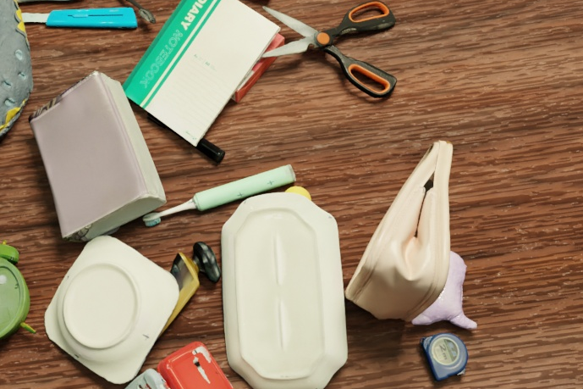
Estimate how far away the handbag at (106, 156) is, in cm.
109.2
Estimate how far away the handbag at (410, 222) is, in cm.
98.8
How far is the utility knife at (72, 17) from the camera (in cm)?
122.0
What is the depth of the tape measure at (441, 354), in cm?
99.9
